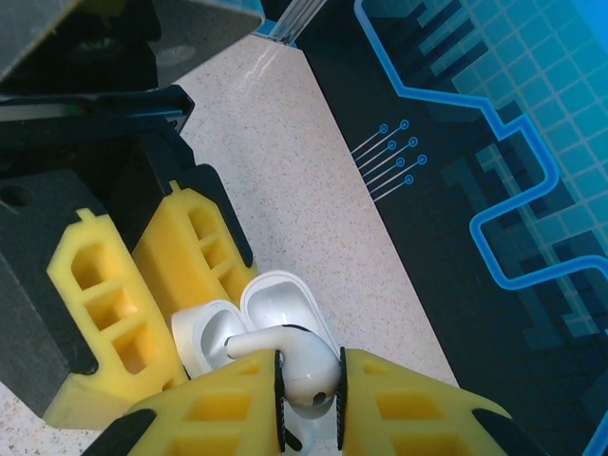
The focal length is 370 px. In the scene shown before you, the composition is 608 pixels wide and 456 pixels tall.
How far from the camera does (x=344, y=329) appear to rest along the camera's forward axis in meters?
0.54

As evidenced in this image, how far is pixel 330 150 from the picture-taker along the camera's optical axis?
2.339 ft

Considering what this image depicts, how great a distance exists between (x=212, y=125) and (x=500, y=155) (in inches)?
17.35

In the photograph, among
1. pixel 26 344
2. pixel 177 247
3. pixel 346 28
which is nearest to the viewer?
pixel 26 344

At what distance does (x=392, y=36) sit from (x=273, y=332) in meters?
0.71

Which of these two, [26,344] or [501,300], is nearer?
[26,344]

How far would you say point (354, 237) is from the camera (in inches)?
25.49

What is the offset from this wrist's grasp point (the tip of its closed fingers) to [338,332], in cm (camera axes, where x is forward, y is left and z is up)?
(44.0, -4.6, -11.0)

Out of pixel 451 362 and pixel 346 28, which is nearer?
pixel 451 362

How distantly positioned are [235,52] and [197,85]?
137 mm

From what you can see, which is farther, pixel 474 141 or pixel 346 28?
pixel 346 28

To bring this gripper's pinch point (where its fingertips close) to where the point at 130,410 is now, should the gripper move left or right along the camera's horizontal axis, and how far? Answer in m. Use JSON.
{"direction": "left", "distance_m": 0.032}

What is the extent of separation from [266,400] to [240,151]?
52.6cm

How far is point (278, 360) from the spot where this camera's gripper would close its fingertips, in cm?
1.3

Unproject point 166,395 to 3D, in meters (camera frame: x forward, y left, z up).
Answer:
(0.068, 0.025, -0.030)

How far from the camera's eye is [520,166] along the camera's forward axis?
55.5cm

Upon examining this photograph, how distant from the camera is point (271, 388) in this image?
0.07 metres

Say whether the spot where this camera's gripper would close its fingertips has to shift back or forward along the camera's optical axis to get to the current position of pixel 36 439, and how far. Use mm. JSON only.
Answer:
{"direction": "forward", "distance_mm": 195}

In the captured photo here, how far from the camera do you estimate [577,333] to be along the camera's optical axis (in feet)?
1.74

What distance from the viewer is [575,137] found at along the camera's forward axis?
505 millimetres

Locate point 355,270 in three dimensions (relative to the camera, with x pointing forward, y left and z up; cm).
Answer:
(61.4, -8.3, -6.3)

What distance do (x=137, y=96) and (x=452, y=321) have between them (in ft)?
2.13

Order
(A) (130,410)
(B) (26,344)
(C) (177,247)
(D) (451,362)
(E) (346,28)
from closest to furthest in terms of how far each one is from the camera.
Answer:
(A) (130,410)
(B) (26,344)
(C) (177,247)
(D) (451,362)
(E) (346,28)

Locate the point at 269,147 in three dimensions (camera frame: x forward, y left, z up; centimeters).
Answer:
(60.7, 5.9, 13.7)

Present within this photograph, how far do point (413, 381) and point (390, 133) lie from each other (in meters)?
0.67

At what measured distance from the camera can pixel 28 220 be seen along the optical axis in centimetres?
8.2

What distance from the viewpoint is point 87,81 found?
0.08 m
